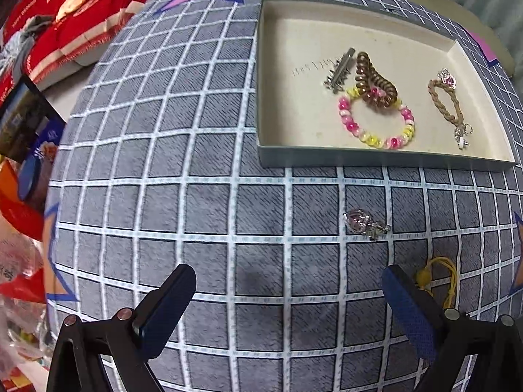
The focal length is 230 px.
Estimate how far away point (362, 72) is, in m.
0.170
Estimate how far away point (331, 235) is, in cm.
15.8
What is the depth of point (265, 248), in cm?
15.2
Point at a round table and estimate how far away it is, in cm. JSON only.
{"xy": [177, 170], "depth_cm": 15.9}
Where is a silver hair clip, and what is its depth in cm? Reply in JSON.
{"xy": [339, 71], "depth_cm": 18.2}
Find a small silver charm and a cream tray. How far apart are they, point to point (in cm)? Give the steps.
Small silver charm: pixel (365, 223), depth ≈ 15.9 cm
Cream tray: pixel (278, 134), depth ≈ 16.9 cm
Difference across the image ≈ 9.4 cm
Depth difference = 16.9 − 15.9 = 1.0 cm
Total distance = √(difference across the image² + depth difference²) = √(9.4² + 1.0²) = 9.5 cm
